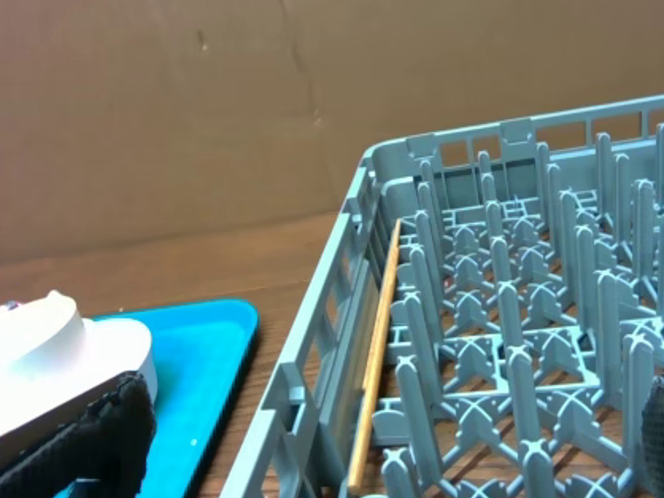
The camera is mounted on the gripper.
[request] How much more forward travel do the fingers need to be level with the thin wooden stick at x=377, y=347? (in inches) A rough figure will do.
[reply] about 8 in
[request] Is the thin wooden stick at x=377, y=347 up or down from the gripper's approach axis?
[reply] down
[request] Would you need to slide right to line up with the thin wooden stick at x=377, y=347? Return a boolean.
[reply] false
